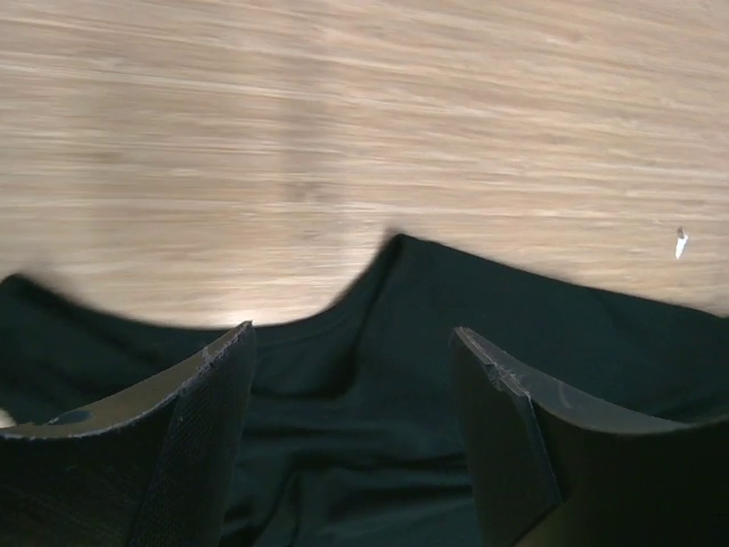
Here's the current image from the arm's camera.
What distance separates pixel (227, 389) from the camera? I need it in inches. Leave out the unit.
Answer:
4.5
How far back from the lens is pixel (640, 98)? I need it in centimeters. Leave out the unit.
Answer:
32.5
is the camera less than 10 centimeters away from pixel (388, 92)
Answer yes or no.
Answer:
No
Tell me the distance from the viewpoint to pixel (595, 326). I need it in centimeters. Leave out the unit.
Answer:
34.6
